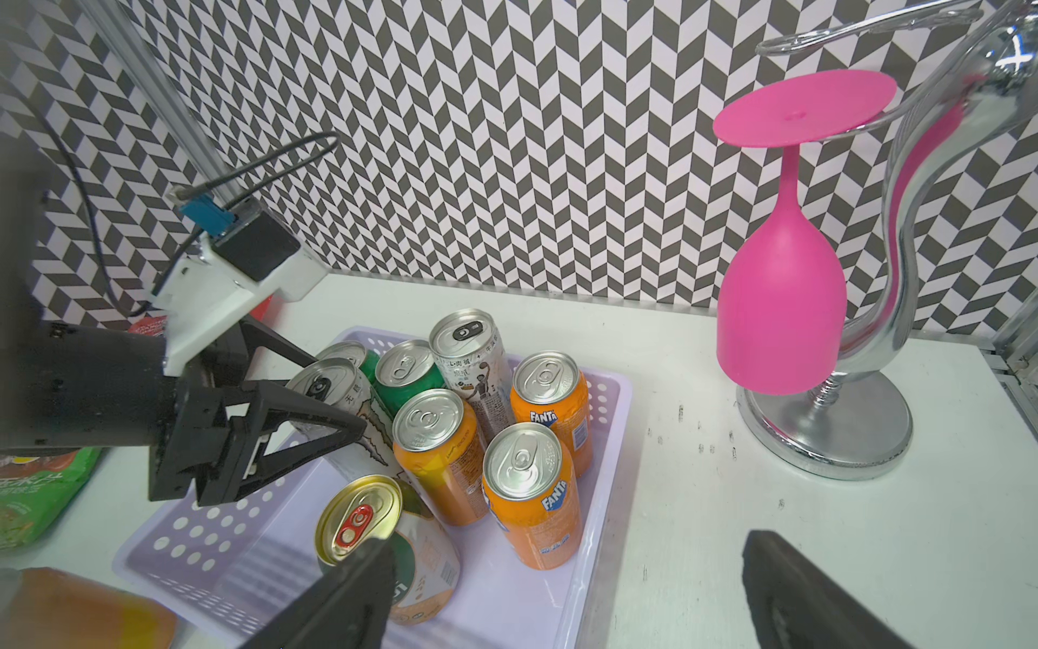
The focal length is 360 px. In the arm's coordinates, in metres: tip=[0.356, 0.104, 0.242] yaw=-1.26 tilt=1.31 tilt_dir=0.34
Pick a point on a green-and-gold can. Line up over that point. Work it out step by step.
Green-and-gold can: pixel (380, 508)
Where the gripper would land: below the image
Offset right in the image ≈ -0.124 m
Offset up in the image ≈ 0.069 m
Image right, in the arm's axes = (cos(yaw), sin(yaw)) = (cos(-1.26), sin(-1.26)) = (0.306, -0.952)
Image up, in the arm's axes = (-sin(yaw), cos(yaw)) = (0.952, 0.306)
Move = offset right × image right + offset up × image up = -0.124 × (0.306, -0.952) + 0.069 × (0.952, 0.306) = (0.028, 0.139) m
Goal = tip + move = (0.356, 0.104) + (0.028, 0.139) = (0.384, 0.243) m
Length of the move = √(0.028² + 0.139²) = 0.142 m
Lined up already (within 0.02 m)? 0.142 ≥ 0.02, so no
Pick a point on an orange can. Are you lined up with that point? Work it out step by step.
Orange can: pixel (527, 465)
Where the gripper would land: below the image
Offset right in the image ≈ -0.026 m
Offset up in the image ≈ 0.089 m
Image right, in the arm's axes = (cos(yaw), sin(yaw)) = (cos(-1.26), sin(-1.26)) = (0.306, -0.952)
Image up, in the arm's axes = (-sin(yaw), cos(yaw)) = (0.952, 0.306)
Move = offset right × image right + offset up × image up = -0.026 × (0.306, -0.952) + 0.089 × (0.952, 0.306) = (0.077, 0.052) m
Goal = tip + move = (0.356, 0.104) + (0.077, 0.052) = (0.433, 0.156) m
Length of the move = √(0.077² + 0.052²) = 0.093 m
Lined up (within 0.02 m)? 0.093 ≥ 0.02, so no
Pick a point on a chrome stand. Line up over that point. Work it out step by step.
Chrome stand: pixel (838, 429)
Where the gripper would land: below the image
Offset right in the image ≈ 0.246 m
Offset up in the image ≈ 0.166 m
Image right, in the arm's axes = (cos(yaw), sin(yaw)) = (cos(-1.26), sin(-1.26)) = (0.306, -0.952)
Image up, in the arm's axes = (-sin(yaw), cos(yaw)) = (0.952, 0.306)
Move = offset right × image right + offset up × image up = 0.246 × (0.306, -0.952) + 0.166 × (0.952, 0.306) = (0.233, -0.183) m
Goal = tip + move = (0.356, 0.104) + (0.233, -0.183) = (0.589, -0.079) m
Length of the move = √(0.233² + (-0.183)²) = 0.296 m
Lined up already (within 0.02 m)? 0.296 ≥ 0.02, so no
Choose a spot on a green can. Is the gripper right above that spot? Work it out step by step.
Green can: pixel (408, 375)
Where the gripper would land: below the image
Offset right in the image ≈ -0.133 m
Offset up in the image ≈ 0.174 m
Image right, in the arm's axes = (cos(yaw), sin(yaw)) = (cos(-1.26), sin(-1.26)) = (0.306, -0.952)
Image up, in the arm's axes = (-sin(yaw), cos(yaw)) = (0.952, 0.306)
Move = offset right × image right + offset up × image up = -0.133 × (0.306, -0.952) + 0.174 × (0.952, 0.306) = (0.125, 0.180) m
Goal = tip + move = (0.356, 0.104) + (0.125, 0.180) = (0.481, 0.284) m
Length of the move = √(0.125² + 0.180²) = 0.219 m
Lined up (within 0.02 m)? 0.219 ≥ 0.02, so no
